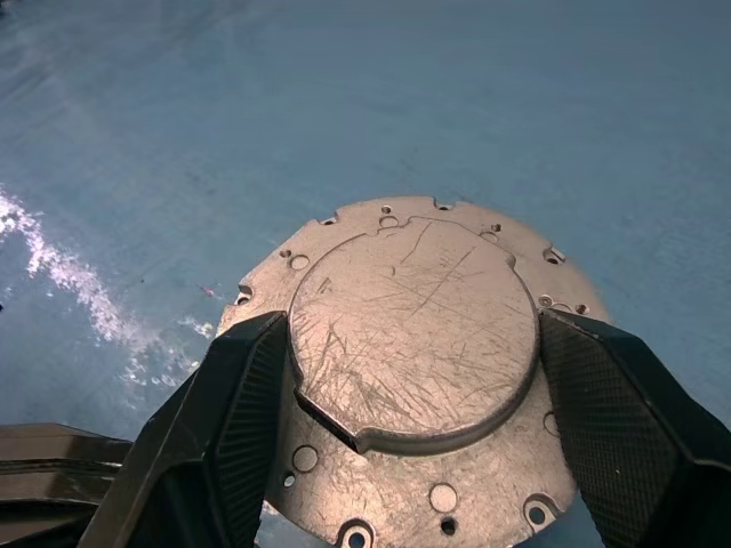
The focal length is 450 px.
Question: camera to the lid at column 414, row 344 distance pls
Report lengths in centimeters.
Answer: 9.6

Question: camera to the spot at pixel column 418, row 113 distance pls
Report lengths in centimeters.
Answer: 25.9

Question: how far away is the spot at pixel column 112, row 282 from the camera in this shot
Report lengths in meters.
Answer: 0.209

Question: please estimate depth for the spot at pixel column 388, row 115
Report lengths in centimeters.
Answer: 26.2

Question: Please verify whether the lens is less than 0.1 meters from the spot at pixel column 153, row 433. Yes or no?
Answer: yes

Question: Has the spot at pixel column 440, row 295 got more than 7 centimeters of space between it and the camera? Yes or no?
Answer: yes

